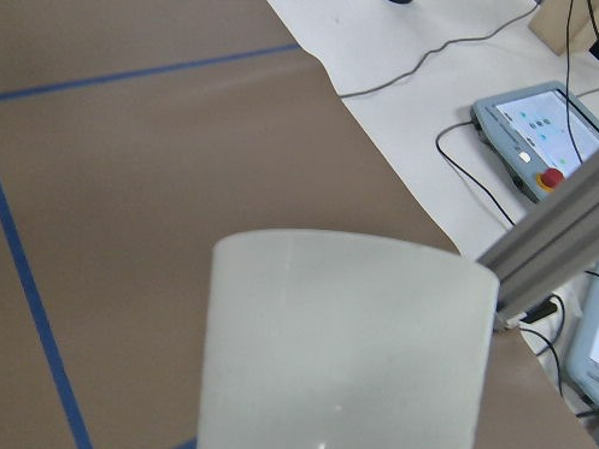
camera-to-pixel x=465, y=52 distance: 95 centimeters
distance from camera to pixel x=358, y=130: 63 centimeters
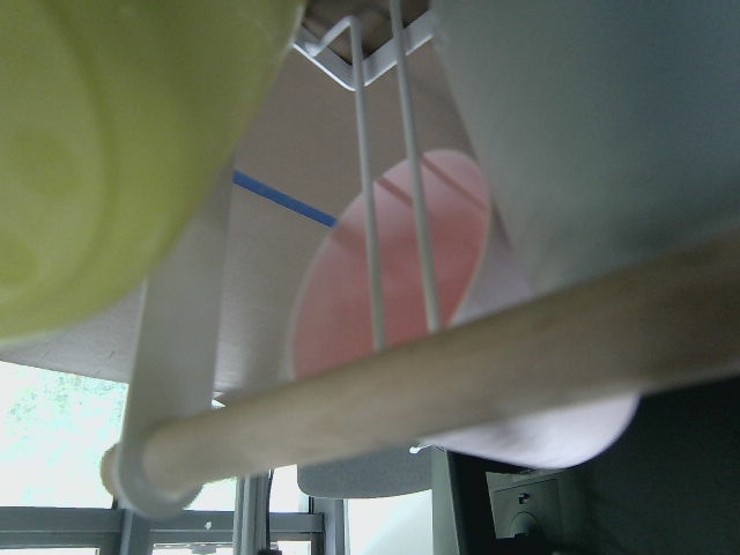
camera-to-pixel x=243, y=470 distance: 9 centimeters
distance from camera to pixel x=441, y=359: 6 centimeters
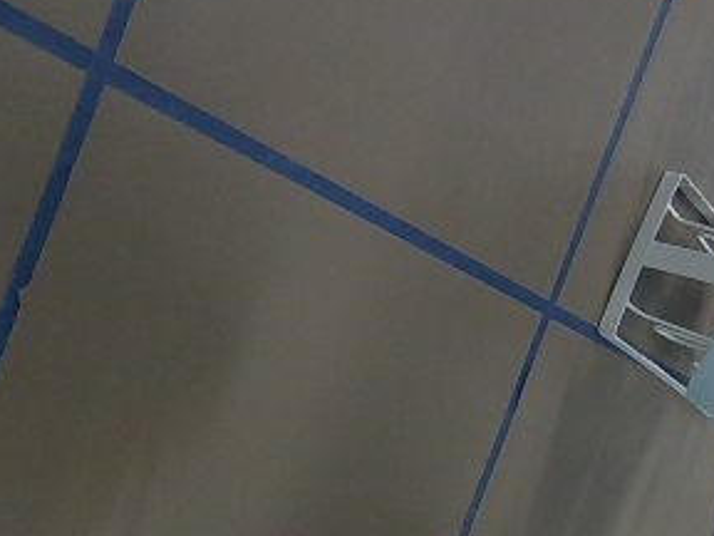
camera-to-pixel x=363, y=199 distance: 64 centimeters
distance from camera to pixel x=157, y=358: 56 centimeters
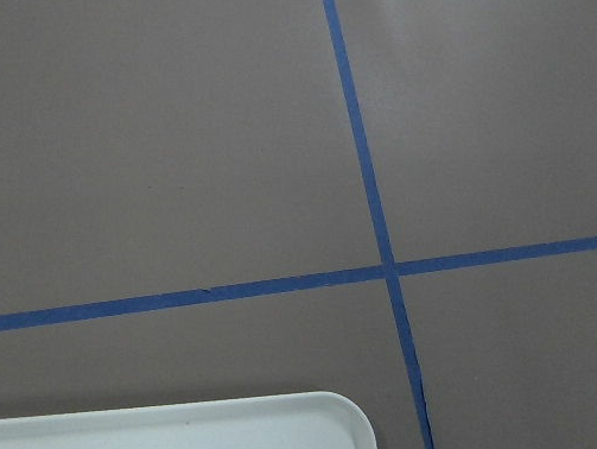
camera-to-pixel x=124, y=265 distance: 37 centimeters
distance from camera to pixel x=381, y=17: 47 centimeters
